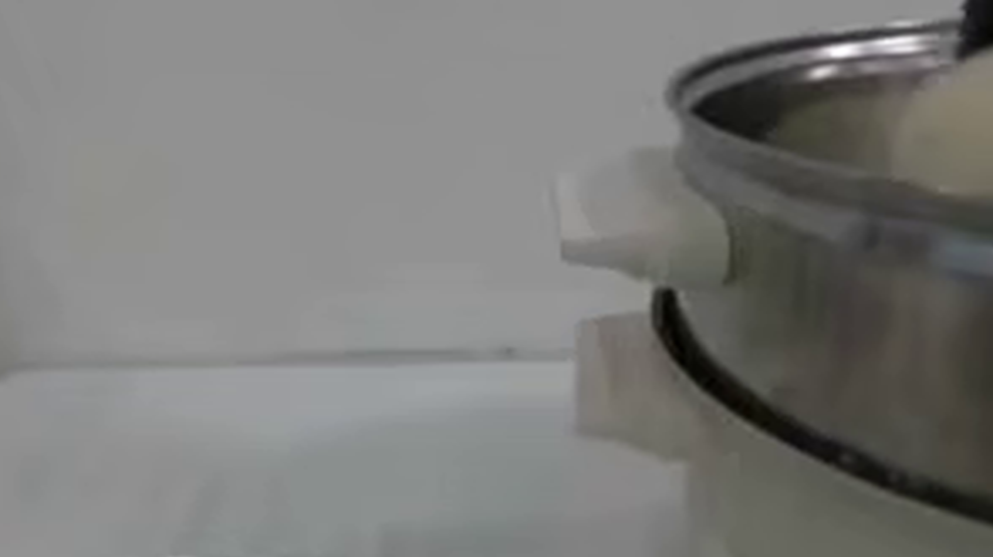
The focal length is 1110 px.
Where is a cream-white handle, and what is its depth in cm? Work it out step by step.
Pixel: (643, 227)
Opposite edges: (558, 217), (721, 217)
Span in pixels = 721 - 558 = 163 px
Physical span ≈ 4.7 cm
Depth = focal length * physical span / span in pixels = 1110 * 4.7 / 163 = 32.0 cm
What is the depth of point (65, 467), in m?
0.607
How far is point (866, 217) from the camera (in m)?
0.247
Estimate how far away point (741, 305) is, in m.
0.300
